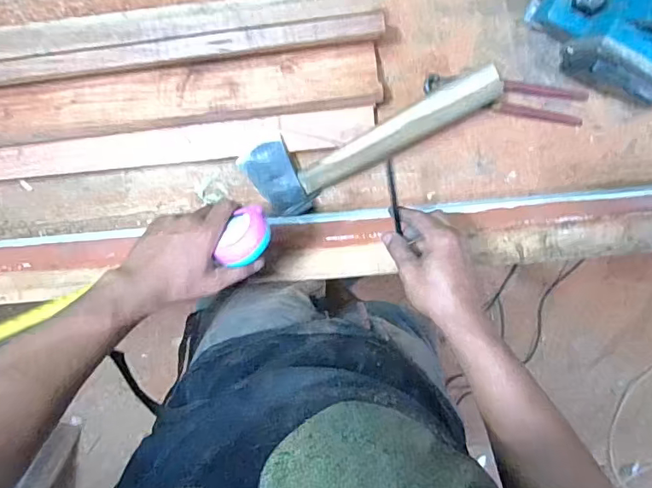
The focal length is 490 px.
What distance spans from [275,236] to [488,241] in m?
0.301

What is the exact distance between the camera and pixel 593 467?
0.404 meters

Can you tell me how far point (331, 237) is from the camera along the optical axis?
697 mm

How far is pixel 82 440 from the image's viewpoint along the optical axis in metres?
1.474

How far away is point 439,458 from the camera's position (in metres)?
0.351

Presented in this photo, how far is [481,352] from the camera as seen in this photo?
453 millimetres

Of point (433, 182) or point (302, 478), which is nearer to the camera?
point (302, 478)

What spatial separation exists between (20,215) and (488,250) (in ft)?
2.288

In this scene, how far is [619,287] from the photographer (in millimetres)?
1360

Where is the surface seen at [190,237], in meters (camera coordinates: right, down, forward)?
(-0.139, -0.007, 0.506)

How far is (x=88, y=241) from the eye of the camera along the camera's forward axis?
0.718 m

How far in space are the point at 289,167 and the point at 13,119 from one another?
0.375m

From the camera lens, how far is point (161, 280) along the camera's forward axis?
0.492 m

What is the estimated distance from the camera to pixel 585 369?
146.3 cm

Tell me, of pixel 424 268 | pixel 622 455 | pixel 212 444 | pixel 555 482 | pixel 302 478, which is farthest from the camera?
pixel 622 455

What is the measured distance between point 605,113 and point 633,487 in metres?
1.493

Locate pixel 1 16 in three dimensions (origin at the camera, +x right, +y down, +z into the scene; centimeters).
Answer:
(-45.6, -31.9, 69.1)

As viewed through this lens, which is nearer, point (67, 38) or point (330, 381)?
point (330, 381)

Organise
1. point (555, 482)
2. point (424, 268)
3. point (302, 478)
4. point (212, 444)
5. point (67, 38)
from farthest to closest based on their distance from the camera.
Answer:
point (67, 38)
point (424, 268)
point (555, 482)
point (212, 444)
point (302, 478)

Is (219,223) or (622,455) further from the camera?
(622,455)

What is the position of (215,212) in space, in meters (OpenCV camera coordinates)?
(-0.119, -0.034, 0.530)

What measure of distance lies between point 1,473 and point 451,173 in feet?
2.014

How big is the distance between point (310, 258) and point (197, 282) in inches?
8.68
